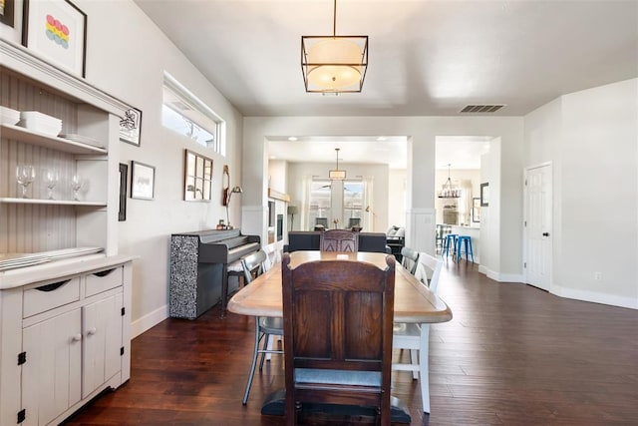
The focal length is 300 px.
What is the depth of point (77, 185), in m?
1.901
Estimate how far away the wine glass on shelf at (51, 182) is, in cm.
177.2
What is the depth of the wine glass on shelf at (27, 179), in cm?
161.8
